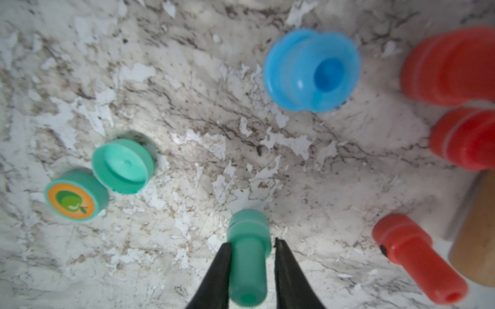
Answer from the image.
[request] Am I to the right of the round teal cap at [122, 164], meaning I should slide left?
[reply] Yes.
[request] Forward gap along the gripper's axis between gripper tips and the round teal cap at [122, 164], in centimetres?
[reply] 1.5 cm.
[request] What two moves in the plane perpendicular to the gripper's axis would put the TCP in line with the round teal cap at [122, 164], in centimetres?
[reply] Left: 6.6 cm, then up: 4.3 cm.
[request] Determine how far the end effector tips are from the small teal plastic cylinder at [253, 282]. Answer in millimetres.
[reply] 25 mm.
